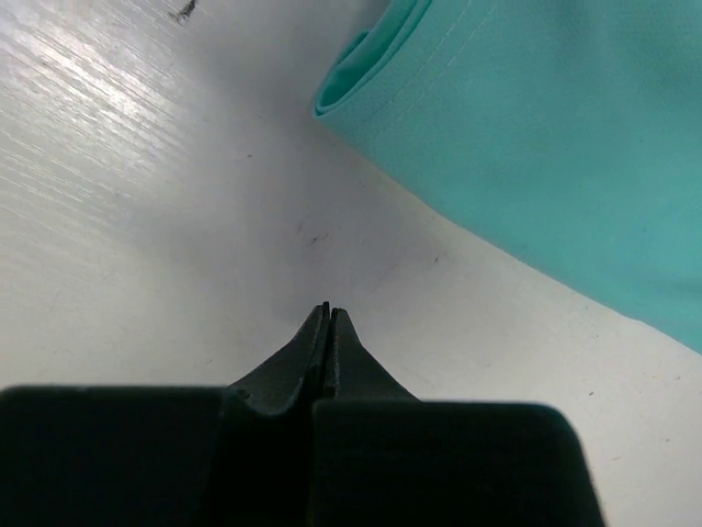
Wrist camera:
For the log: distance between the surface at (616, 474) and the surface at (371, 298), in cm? About 29.5 cm.
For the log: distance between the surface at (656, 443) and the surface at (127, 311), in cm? About 36.8 cm.
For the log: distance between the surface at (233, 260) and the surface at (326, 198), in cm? About 4.0 cm.
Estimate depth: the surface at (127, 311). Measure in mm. About 155 mm.
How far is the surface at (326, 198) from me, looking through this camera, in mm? About 147 mm.
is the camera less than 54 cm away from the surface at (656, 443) Yes.
